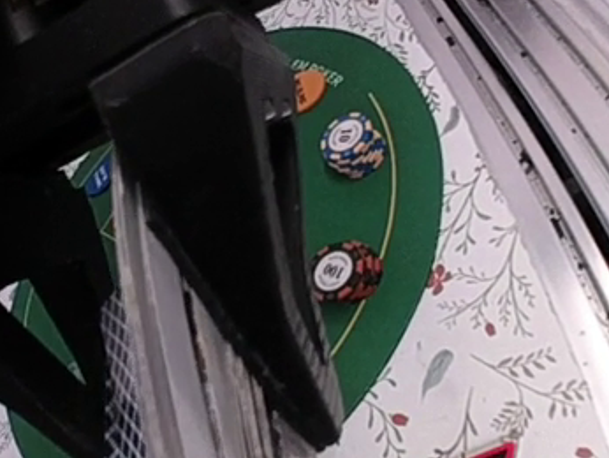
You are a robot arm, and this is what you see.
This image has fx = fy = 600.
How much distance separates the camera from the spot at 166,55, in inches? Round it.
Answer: Estimated at 3 in.
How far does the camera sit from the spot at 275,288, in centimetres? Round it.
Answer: That's 9 cm.
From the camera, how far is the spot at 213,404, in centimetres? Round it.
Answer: Roughly 8 cm.
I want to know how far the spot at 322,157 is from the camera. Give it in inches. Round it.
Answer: Its depth is about 18 in.
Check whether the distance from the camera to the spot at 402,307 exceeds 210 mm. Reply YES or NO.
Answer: YES
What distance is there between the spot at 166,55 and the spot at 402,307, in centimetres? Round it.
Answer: Somewhere around 30 cm.
